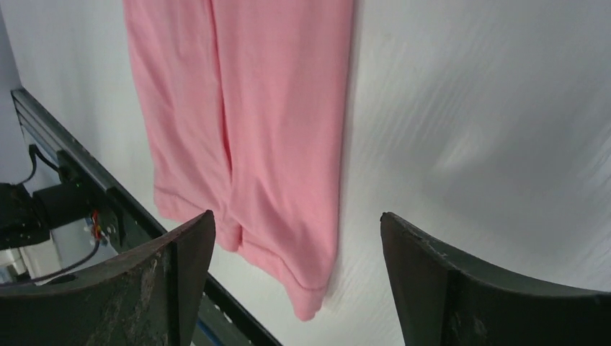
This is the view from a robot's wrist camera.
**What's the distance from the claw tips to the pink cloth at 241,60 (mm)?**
118mm.

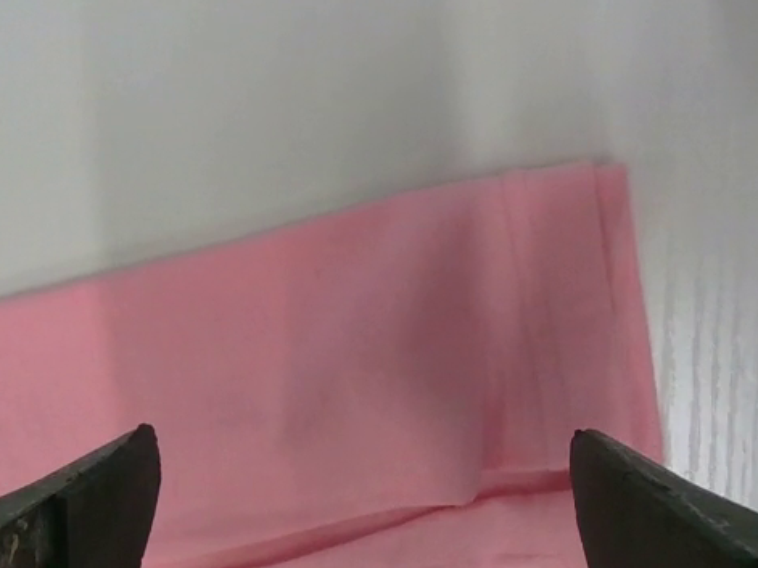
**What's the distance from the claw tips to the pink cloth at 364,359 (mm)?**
66mm.

